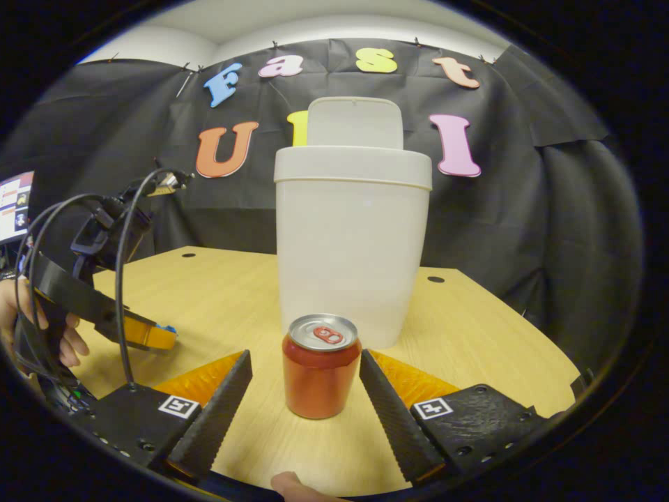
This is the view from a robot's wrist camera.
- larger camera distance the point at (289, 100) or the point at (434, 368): The point at (289, 100)
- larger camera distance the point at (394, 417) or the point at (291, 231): The point at (291, 231)
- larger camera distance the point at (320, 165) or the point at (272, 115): The point at (272, 115)
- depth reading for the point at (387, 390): 8.9 centimetres
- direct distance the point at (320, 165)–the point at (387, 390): 24.7 centimetres
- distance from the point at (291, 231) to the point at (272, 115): 82.0 centimetres
